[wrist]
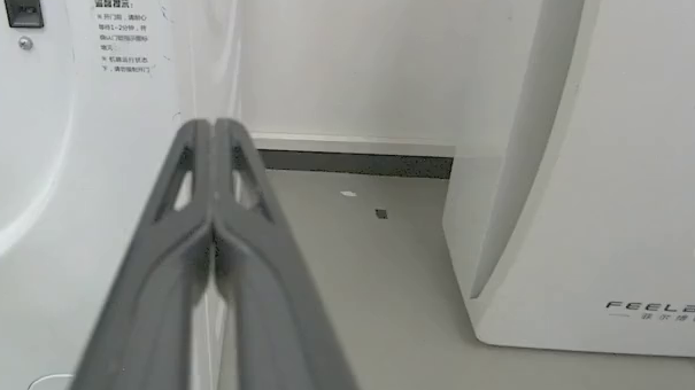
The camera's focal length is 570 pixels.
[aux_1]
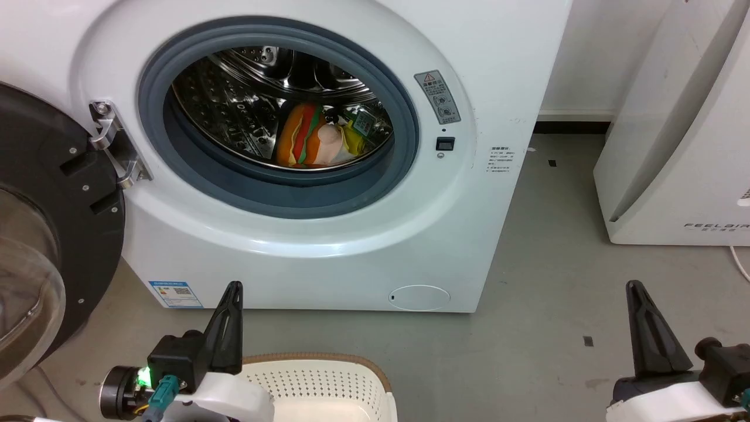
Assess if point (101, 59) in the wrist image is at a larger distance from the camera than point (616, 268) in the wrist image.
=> nope
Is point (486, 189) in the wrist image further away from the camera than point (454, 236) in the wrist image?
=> nope
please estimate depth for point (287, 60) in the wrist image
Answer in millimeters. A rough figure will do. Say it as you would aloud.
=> eight hundred seventy-eight millimetres
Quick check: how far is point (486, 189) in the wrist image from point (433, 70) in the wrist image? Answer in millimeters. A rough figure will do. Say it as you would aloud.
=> two hundred eighty-three millimetres
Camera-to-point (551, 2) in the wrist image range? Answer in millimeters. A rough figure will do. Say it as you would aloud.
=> five hundred sixteen millimetres
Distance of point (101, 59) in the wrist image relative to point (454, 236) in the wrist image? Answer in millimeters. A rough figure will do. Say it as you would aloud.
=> five hundred ninety-seven millimetres
